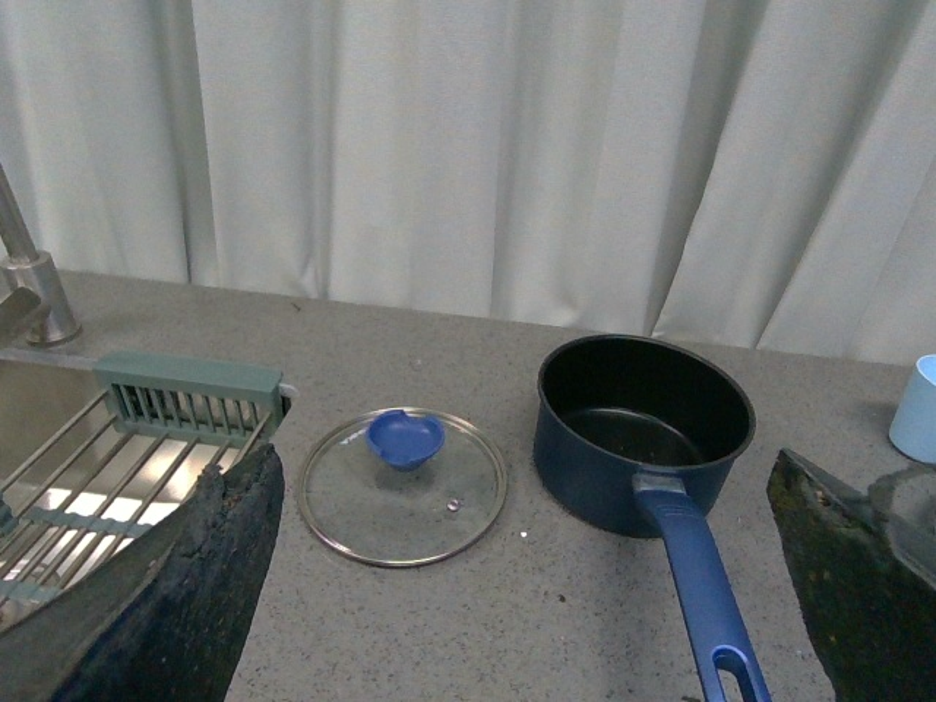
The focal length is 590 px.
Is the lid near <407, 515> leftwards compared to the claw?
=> yes
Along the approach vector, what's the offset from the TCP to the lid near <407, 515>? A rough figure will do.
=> 253 millimeters
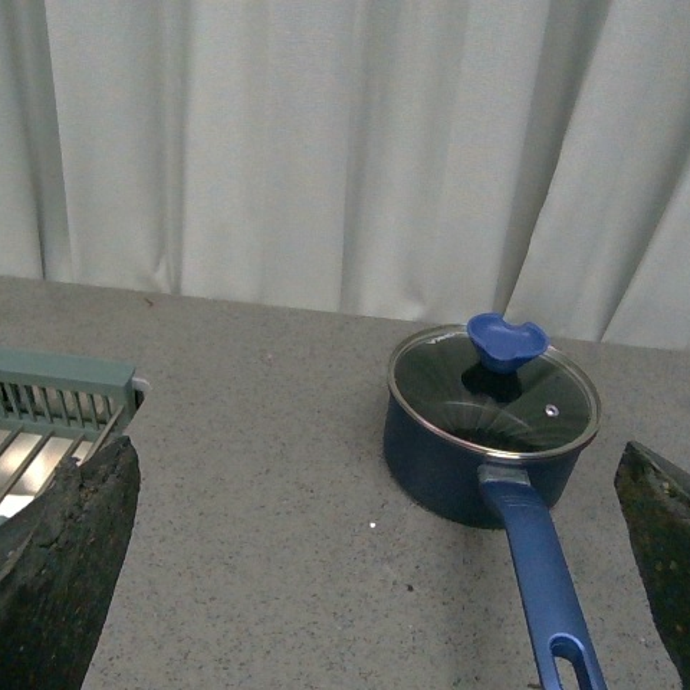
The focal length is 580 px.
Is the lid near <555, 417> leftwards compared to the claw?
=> no
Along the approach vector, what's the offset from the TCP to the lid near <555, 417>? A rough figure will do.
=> 277 millimeters
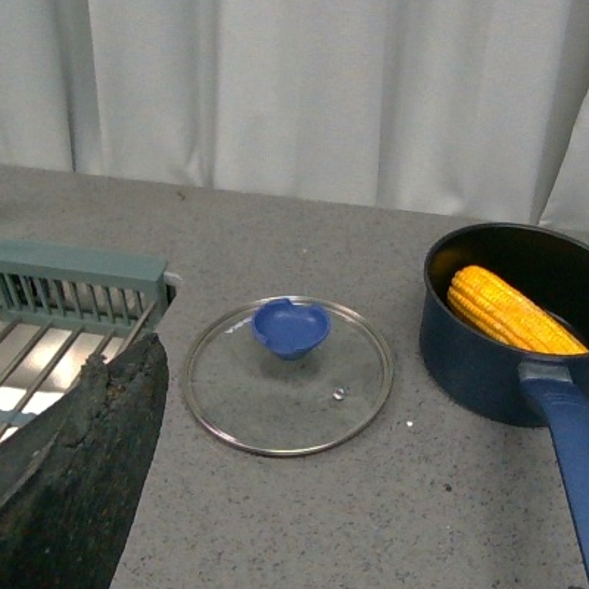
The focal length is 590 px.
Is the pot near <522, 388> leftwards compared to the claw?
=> no
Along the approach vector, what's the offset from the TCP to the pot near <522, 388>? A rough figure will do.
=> 211 millimeters
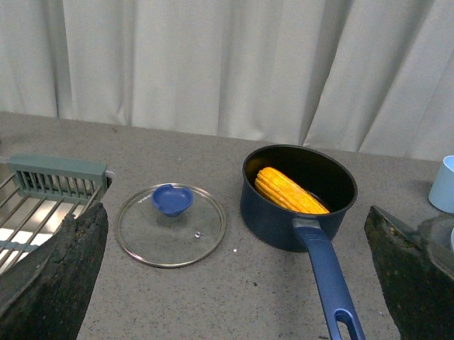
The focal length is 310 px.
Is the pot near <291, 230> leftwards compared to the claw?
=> no
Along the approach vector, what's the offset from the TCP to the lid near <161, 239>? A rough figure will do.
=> 255 millimeters
